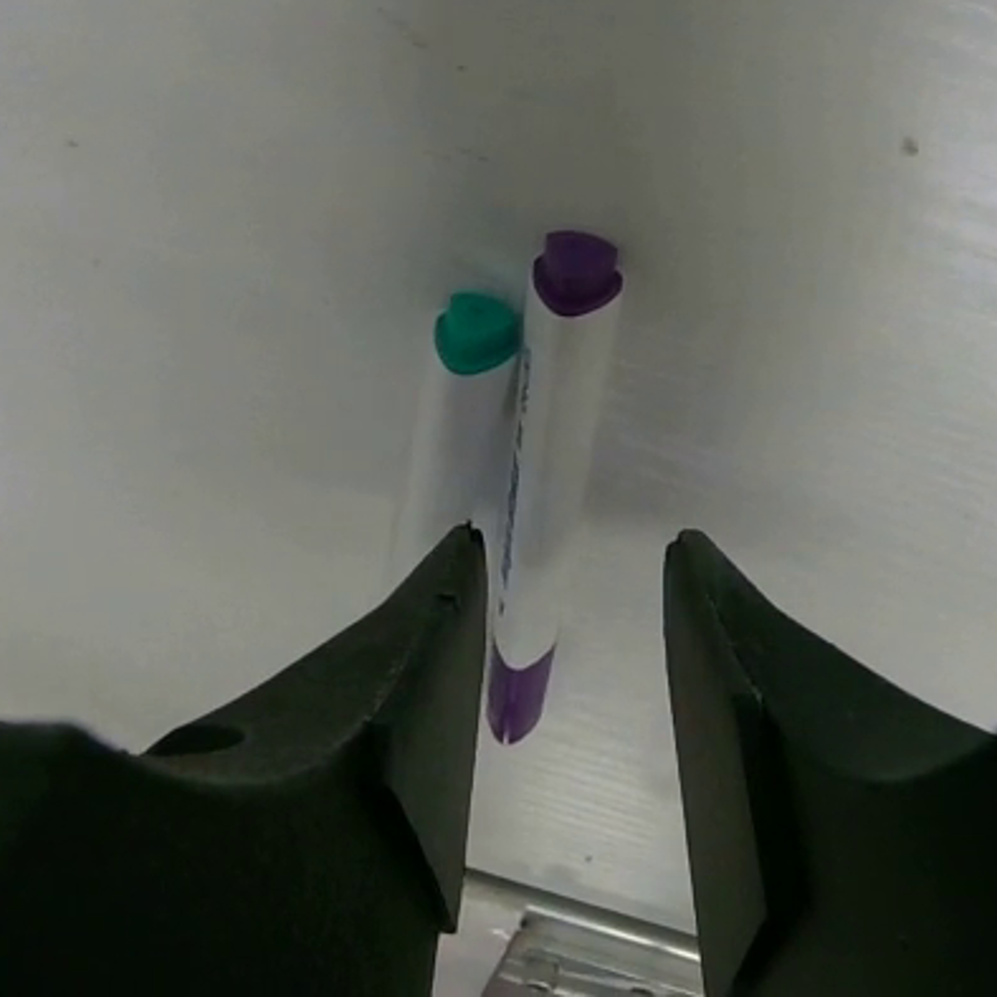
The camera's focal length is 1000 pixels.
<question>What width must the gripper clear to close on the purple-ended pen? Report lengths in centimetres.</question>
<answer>From the image, the width of the purple-ended pen is estimated at 1.2 cm.</answer>
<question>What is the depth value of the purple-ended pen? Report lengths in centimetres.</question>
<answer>Along the camera's viewing axis, the purple-ended pen is 13.9 cm out.</answer>
